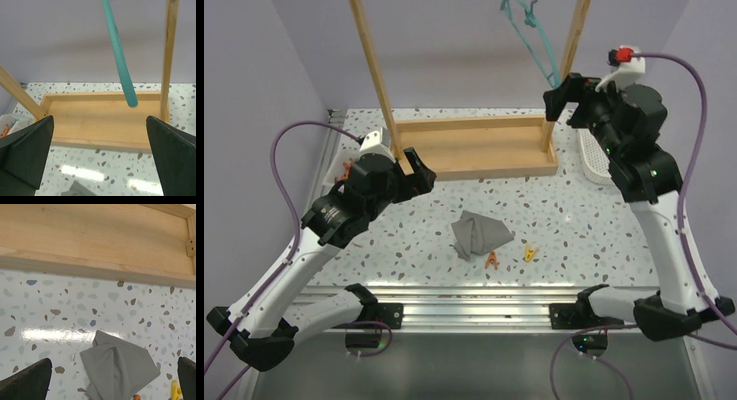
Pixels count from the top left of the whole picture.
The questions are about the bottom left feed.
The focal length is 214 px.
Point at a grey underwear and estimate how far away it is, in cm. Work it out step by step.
Location: (119, 370)
Opposite edges: (86, 389), (136, 345)
Apparent span = √((136 - 86)² + (389 - 345)²) = 67 px
Physical span ≈ 15.0 cm
Distance = focal length · physical span / apparent span = 214 · 15.0 / 67 = 47.9 cm
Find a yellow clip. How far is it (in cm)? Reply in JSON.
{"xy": [174, 392], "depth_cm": 51.7}
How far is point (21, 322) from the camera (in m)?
0.391
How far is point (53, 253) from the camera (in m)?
0.436
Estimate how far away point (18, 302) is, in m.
0.394
